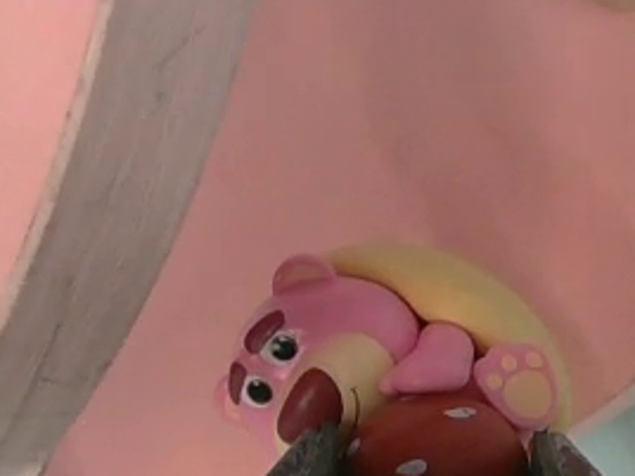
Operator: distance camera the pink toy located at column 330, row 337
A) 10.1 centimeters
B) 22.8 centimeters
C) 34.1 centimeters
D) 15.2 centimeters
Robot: D) 15.2 centimeters
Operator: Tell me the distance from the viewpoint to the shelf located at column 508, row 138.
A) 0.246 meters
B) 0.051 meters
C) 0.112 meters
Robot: A) 0.246 meters
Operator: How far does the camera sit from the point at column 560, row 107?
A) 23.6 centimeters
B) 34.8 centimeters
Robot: A) 23.6 centimeters
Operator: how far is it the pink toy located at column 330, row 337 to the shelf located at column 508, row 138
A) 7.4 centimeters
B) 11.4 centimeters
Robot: B) 11.4 centimeters
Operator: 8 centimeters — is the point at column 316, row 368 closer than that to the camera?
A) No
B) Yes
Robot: A) No
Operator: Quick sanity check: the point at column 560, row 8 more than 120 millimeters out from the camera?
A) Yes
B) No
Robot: A) Yes
